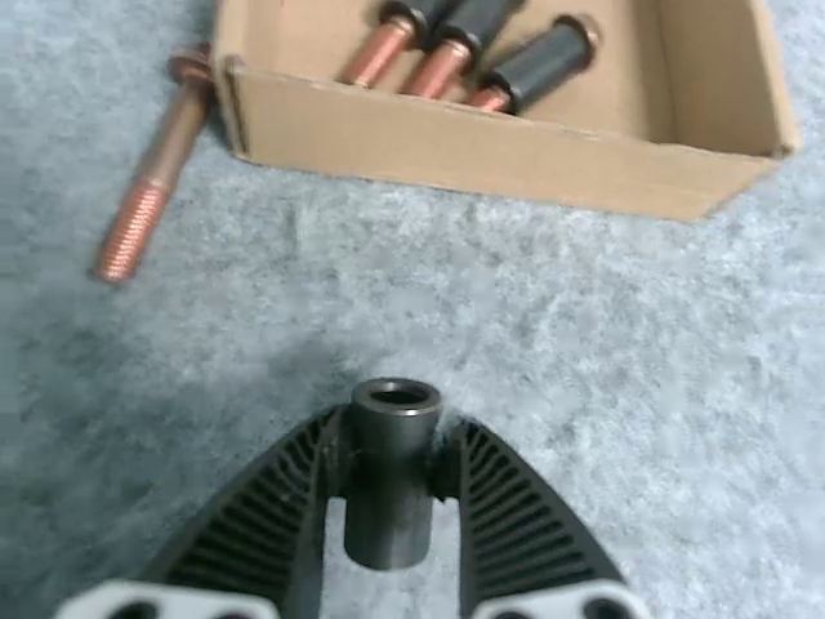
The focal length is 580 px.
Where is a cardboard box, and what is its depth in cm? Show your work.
Location: (490, 143)
Opposite edges: (222, 110), (790, 110)
Apparent size = 790 - 222 = 568 px
Actual size ≈ 16.0 cm
Depth = focal length * actual size / apparent size = 580 * 16.0 / 568 = 16.3 cm
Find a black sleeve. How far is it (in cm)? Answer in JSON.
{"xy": [389, 471], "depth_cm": 11.2}
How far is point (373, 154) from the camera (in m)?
0.164
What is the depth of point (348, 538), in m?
0.118
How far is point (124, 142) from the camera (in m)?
0.167
